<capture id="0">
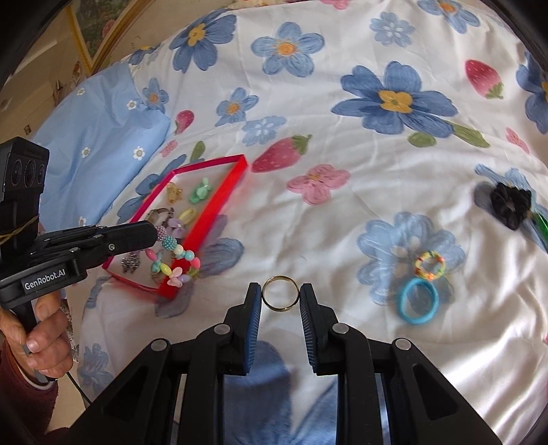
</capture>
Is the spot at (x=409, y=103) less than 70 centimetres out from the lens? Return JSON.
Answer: {"answer": true}
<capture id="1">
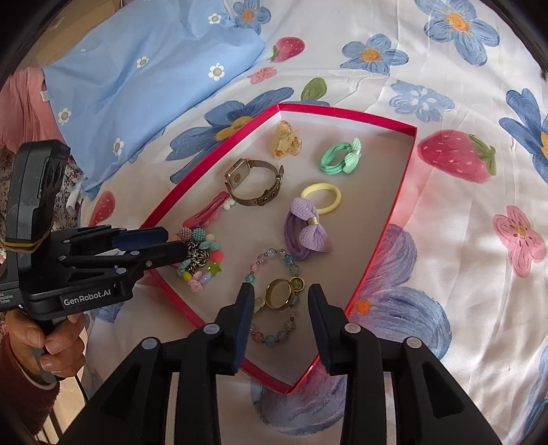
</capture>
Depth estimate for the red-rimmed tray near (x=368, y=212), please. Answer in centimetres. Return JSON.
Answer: {"answer_cm": 16.9}
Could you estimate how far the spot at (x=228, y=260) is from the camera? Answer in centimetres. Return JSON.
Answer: {"answer_cm": 17.8}
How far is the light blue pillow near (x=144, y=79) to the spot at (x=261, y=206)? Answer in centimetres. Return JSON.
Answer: {"answer_cm": 56.5}
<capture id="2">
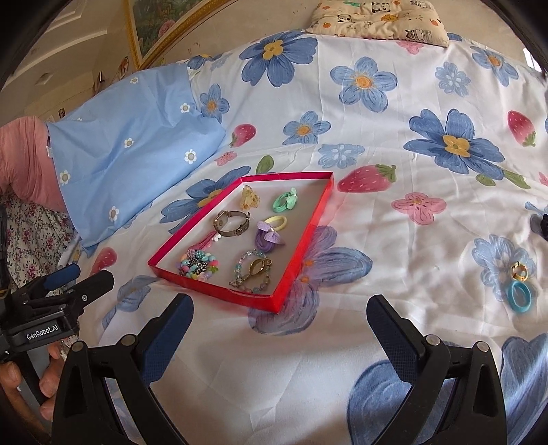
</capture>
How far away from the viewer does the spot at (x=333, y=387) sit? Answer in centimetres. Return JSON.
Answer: {"answer_cm": 10.6}
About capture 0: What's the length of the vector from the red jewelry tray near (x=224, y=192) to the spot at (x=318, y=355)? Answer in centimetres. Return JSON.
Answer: {"answer_cm": 29.7}
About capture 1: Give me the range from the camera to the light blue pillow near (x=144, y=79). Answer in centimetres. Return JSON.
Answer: {"answer_cm": 37.4}
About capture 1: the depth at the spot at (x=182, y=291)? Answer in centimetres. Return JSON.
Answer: {"answer_cm": 16.9}
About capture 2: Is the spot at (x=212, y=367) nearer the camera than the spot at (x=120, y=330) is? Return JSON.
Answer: {"answer": true}
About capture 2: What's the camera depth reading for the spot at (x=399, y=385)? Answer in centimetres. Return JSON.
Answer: {"answer_cm": 8.9}
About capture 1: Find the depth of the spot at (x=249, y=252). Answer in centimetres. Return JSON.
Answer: {"answer_cm": 17.8}
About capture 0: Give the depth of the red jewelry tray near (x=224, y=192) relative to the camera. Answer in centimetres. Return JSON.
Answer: {"answer_cm": 32.5}
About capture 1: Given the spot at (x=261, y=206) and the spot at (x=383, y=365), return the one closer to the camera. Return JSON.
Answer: {"answer": "spot at (x=383, y=365)"}
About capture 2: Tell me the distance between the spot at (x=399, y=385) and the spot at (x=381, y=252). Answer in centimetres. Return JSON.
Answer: {"answer_cm": 15.0}
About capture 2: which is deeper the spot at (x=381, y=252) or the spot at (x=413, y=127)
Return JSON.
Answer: {"answer": "spot at (x=413, y=127)"}
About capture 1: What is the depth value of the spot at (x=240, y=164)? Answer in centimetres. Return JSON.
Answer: {"answer_cm": 22.0}
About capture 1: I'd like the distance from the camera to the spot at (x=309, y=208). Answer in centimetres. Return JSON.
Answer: {"answer_cm": 16.4}
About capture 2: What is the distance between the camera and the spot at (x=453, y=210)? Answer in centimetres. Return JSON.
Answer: {"answer_cm": 22.1}
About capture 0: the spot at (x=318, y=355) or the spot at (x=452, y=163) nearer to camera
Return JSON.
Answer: {"answer": "spot at (x=318, y=355)"}
